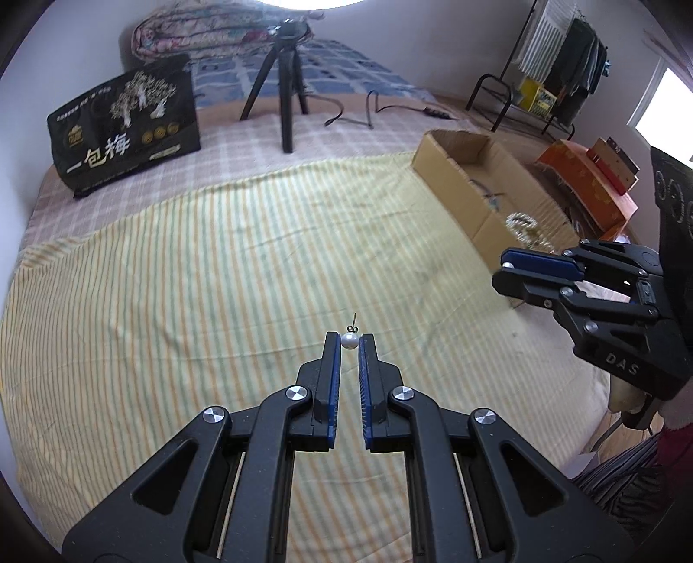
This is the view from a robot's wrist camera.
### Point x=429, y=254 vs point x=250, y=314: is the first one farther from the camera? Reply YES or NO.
YES

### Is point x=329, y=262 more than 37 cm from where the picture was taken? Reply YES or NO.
NO

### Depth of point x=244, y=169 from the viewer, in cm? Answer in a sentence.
Point x=244, y=169 appears at a camera distance of 30.1 cm.

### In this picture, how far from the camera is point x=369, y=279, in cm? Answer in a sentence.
The camera depth at point x=369, y=279 is 24.7 cm.

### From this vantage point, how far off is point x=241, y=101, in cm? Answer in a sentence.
The camera is separated from point x=241, y=101 by 41.7 cm.

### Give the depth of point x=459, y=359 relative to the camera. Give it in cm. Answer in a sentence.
The picture puts point x=459, y=359 at a depth of 22.1 cm.

